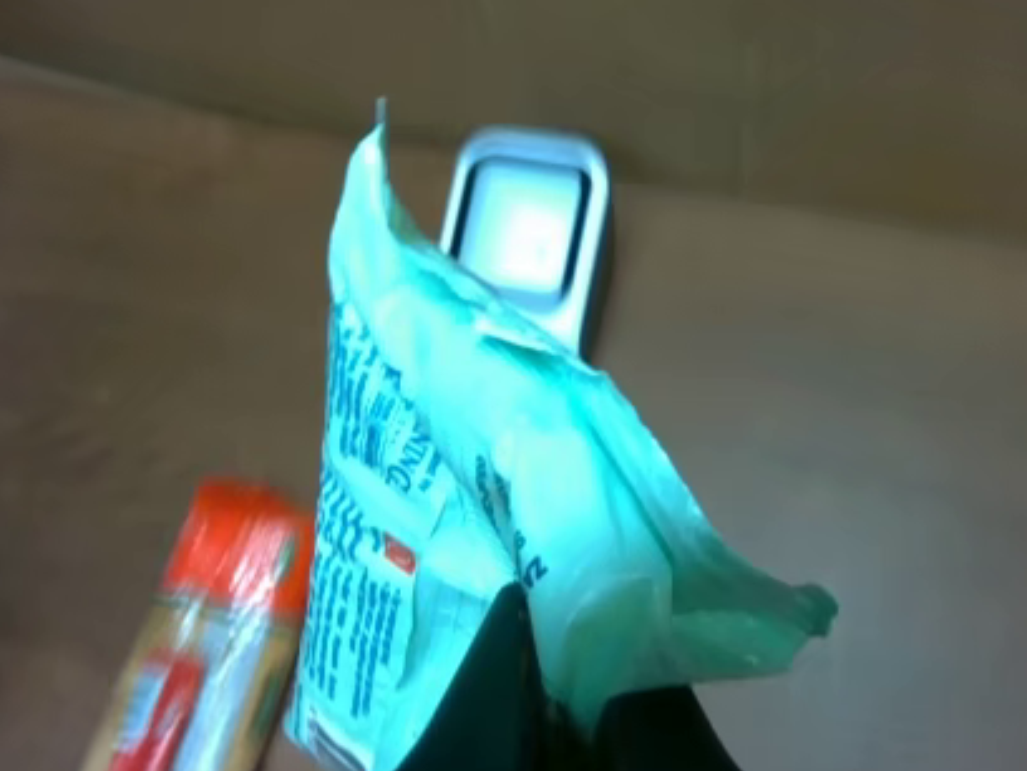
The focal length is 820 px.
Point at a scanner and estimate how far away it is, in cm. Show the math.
Pixel: (527, 220)
Edges: (445, 222), (608, 252)
Apparent size = √((608 − 445)² + (252 − 222)²) = 166 px
Physical size ≈ 9.3 cm
Distance = focal length × physical size / apparent size = 820 × 9.3 / 166 = 45.9 cm
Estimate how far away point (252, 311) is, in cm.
54.0
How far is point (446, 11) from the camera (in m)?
0.47
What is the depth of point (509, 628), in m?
0.08
